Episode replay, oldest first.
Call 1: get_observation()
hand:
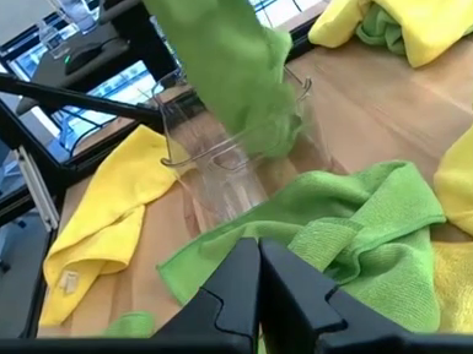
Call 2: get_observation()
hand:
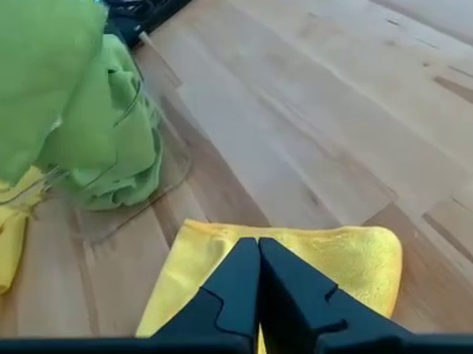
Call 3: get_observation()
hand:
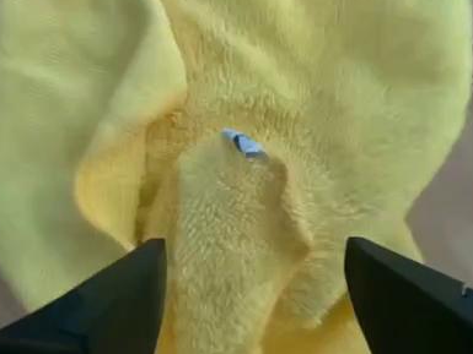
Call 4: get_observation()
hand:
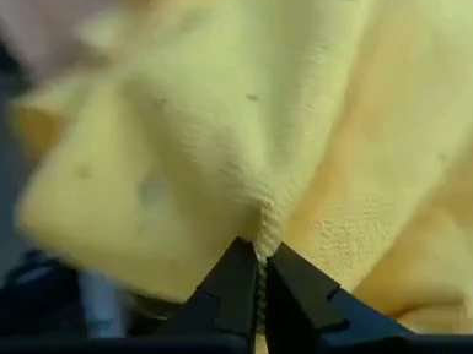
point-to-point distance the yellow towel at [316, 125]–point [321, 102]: 0.008 meters
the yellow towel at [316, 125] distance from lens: 0.113 meters
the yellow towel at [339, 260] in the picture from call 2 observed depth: 0.274 meters
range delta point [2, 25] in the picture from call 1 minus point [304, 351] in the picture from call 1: 3.052 meters
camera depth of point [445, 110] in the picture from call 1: 0.435 meters
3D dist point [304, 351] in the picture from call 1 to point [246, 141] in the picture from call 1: 0.325 meters
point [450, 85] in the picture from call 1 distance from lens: 0.463 meters
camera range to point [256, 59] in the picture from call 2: 0.463 meters
